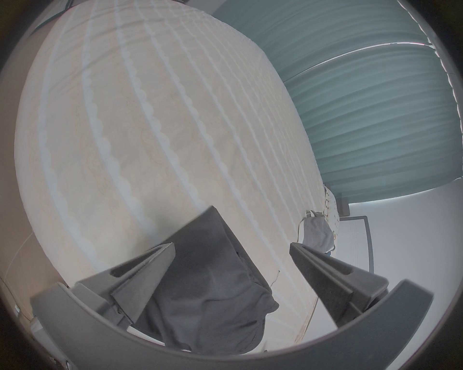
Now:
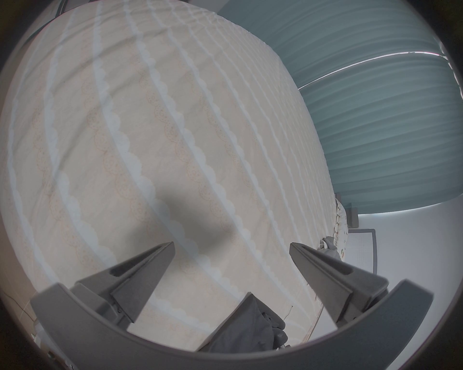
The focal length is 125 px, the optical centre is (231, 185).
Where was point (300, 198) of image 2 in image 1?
[276, 149]
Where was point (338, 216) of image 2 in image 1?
[327, 200]
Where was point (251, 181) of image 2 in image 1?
[217, 106]
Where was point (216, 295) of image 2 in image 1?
[171, 182]
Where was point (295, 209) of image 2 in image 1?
[270, 154]
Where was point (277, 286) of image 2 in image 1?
[253, 224]
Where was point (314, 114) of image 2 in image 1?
[300, 105]
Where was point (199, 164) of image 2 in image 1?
[175, 80]
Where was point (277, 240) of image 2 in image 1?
[248, 168]
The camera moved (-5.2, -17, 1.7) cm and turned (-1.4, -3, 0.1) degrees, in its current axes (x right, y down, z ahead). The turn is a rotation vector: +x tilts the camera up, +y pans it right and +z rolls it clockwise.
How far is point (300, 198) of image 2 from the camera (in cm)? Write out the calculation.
Match in image 1: (276, 149)
Lens distortion: too large to triangulate
Depth by eye ≈ 36.9 cm
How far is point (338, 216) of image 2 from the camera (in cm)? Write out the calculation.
Match in image 1: (327, 200)
Lens distortion: too large to triangulate
Depth by eye ≈ 94.3 cm
